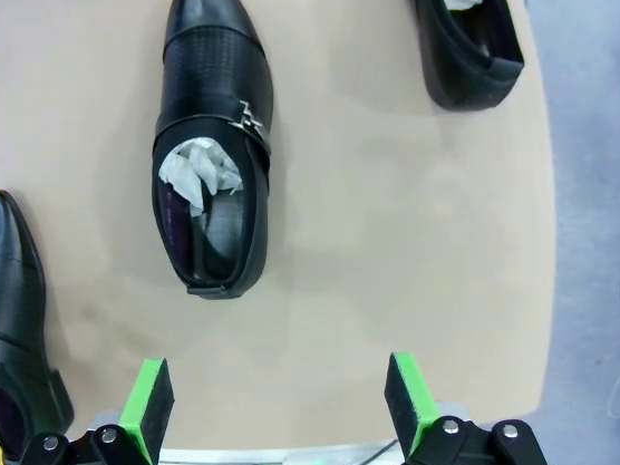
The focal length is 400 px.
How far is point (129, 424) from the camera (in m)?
0.096
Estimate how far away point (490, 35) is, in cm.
26.0
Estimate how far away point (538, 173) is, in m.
0.322
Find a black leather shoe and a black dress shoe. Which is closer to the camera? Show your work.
Black leather shoe: at (23, 396), depth ~ 31.2 cm
Black dress shoe: at (218, 96), depth ~ 26.1 cm
Depths: 26.1 < 31.2
Answer: black dress shoe
